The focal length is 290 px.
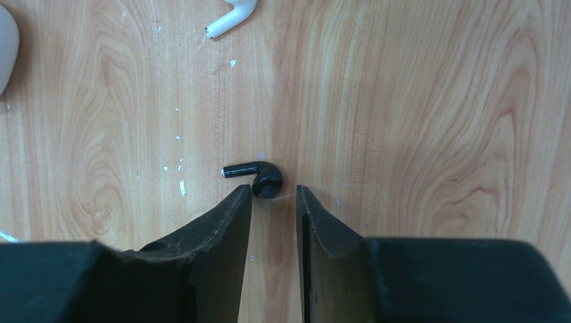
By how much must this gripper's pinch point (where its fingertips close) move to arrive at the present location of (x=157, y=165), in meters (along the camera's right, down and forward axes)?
(-0.060, -0.015, 0.004)

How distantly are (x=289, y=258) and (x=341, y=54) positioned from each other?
110 mm

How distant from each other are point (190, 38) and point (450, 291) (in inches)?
5.81

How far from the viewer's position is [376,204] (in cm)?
15.2

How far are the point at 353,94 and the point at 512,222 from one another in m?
0.11

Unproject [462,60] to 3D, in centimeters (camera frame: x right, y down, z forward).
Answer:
(8.7, -4.8, 13.8)

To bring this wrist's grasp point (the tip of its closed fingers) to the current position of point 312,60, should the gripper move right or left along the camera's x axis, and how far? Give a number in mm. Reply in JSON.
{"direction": "right", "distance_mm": 20}

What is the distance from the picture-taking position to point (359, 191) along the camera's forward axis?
0.496 ft

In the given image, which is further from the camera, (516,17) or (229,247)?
(516,17)

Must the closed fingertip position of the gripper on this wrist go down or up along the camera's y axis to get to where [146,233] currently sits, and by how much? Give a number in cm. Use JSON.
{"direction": "down", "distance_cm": 2.3}

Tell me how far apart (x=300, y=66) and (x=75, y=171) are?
0.13 m

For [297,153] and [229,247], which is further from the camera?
[297,153]

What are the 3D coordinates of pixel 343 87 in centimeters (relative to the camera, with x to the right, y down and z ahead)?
(3.0, -3.6, 14.3)

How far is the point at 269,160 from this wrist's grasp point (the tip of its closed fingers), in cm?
1.8

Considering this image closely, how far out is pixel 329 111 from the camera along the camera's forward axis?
0.475ft

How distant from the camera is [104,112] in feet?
0.49

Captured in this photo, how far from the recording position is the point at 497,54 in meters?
0.14

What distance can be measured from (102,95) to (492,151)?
0.660 ft

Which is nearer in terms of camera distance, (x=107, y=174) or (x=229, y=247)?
(x=229, y=247)

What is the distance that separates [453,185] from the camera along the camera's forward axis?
0.15m

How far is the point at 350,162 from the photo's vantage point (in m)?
0.15

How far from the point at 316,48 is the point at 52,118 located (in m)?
0.14

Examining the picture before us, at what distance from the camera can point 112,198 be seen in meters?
0.16

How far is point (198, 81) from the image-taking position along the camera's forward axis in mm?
145

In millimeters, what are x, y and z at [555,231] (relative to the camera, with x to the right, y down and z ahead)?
(143, 38, 150)
